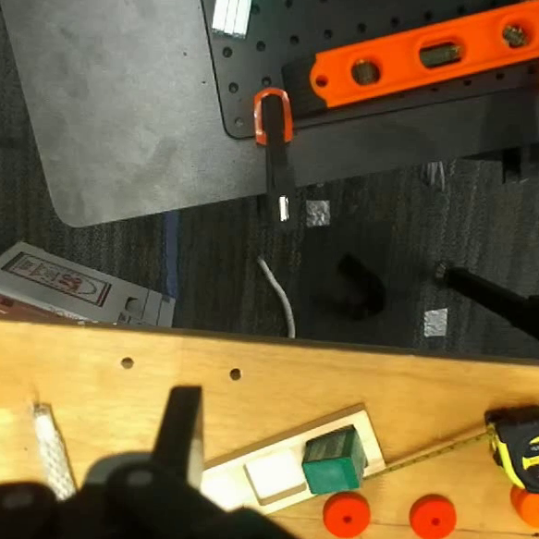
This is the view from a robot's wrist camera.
| estimated width of the green block (centimeters) | 4.7 |
| the wooden board seen at (x=254, y=478) z distance from camera (centimeters) | 52.9 |
| measured depth of the green block (centimeters) | 48.6 |
